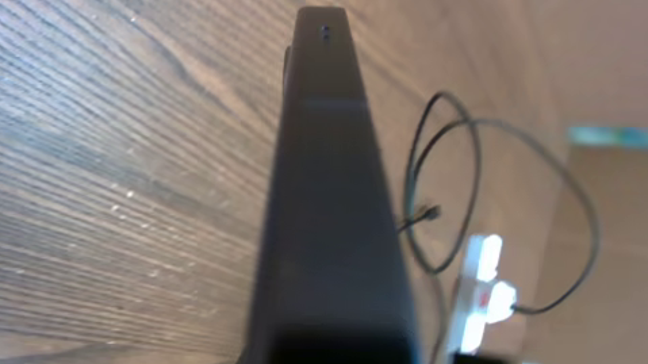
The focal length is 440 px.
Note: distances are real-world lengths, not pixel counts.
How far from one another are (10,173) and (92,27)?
0.254 ft

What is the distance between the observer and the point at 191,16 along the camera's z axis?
240 millimetres

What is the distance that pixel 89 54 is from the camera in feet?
0.66

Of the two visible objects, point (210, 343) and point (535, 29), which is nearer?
point (210, 343)

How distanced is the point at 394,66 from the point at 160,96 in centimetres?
23.8

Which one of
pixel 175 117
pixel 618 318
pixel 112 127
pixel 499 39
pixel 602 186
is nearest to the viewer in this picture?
pixel 112 127

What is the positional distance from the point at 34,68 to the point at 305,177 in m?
0.18

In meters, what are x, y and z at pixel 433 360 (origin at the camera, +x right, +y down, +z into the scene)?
(0.136, 0.224, 0.553)

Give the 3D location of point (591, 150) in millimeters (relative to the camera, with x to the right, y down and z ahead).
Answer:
(551, -63, 958)

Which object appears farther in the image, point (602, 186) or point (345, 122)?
point (602, 186)

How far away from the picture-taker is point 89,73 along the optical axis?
7.91 inches

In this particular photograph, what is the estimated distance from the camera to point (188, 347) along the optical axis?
262 mm

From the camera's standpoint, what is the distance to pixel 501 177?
66.4 centimetres

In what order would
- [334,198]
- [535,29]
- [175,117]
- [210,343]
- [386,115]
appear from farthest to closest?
1. [535,29]
2. [386,115]
3. [210,343]
4. [175,117]
5. [334,198]

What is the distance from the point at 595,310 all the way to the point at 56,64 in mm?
956

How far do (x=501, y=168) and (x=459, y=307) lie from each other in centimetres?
21.4

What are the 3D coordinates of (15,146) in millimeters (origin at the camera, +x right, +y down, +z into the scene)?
(-134, -15, 179)

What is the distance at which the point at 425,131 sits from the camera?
0.47 metres

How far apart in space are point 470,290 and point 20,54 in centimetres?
54.2

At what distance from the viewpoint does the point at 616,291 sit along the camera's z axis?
2.767 ft

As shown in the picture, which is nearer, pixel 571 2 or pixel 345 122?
pixel 345 122

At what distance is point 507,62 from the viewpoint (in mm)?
624

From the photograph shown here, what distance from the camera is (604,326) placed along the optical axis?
0.83 metres
